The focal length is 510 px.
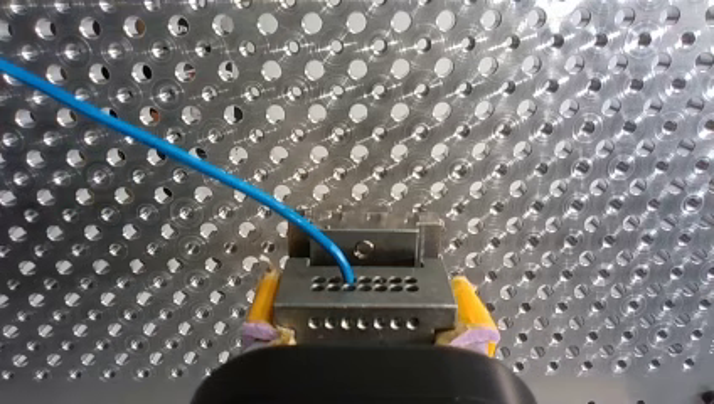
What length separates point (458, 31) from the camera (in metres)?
0.230

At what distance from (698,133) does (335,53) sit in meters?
0.180

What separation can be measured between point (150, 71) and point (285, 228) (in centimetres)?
9.8

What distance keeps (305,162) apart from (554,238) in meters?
0.136

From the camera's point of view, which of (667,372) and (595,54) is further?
(667,372)

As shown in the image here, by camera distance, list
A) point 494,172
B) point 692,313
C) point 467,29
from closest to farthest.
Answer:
point 467,29 < point 494,172 < point 692,313

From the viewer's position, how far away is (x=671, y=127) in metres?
0.246

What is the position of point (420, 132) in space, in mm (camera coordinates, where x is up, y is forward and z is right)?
(41, 247, 30)

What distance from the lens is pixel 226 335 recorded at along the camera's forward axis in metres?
0.289

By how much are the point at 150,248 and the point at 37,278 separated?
0.216ft

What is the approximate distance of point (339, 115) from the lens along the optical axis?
24.3cm

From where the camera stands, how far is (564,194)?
0.258m

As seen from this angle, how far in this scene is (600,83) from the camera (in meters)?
0.239

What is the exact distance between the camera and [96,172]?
25.3 centimetres

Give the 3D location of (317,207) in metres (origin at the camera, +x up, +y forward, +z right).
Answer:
(0.004, 0.261, -0.021)

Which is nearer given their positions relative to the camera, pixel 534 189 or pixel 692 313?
pixel 534 189

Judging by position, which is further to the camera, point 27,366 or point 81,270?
point 27,366

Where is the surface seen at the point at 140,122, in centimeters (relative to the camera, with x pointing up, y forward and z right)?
(4.5, 24.5, -10.5)

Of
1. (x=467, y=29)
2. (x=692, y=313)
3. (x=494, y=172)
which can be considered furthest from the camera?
(x=692, y=313)

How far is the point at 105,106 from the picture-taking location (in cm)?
24.2

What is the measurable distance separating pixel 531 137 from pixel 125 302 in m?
0.232

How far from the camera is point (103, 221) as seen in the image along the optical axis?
0.263 metres

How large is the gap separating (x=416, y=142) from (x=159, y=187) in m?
0.131
